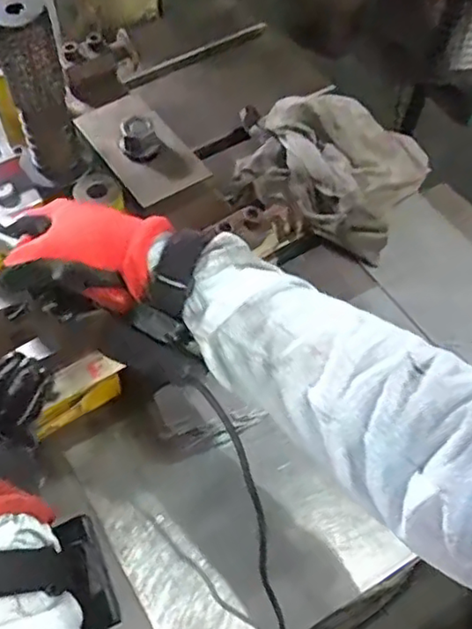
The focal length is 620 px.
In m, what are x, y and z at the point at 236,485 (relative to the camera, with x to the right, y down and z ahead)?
(0.000, 0.168, 0.602)

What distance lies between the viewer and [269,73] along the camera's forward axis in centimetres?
106.0

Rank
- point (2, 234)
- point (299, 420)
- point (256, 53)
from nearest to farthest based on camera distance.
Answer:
point (299, 420), point (2, 234), point (256, 53)

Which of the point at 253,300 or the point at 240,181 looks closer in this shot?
the point at 253,300

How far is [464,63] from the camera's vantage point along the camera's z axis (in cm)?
228.6

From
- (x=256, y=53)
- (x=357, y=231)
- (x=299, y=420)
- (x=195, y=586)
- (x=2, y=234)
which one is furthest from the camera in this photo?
(x=256, y=53)

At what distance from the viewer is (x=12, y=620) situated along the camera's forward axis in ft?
1.000

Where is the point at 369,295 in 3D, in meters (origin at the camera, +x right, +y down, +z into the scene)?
(0.155, -0.021, 0.752)

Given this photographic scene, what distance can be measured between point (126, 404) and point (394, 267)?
0.358 meters

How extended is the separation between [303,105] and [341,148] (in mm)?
73

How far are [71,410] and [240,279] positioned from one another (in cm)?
30.0

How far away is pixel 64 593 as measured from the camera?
34.0 cm

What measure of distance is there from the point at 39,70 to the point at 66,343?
22.7 cm

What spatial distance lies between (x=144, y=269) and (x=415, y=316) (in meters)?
0.429

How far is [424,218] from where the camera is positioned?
2.660 feet

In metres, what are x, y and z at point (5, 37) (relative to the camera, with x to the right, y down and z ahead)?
(-0.176, -0.211, 0.474)

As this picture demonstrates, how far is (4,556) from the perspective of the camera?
32.3cm

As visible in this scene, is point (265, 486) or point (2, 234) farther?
point (265, 486)

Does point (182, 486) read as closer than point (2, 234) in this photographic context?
No

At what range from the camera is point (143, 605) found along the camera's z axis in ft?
1.788

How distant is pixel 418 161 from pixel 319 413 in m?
0.580

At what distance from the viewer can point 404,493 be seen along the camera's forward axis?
0.327 metres

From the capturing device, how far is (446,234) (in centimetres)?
80.7
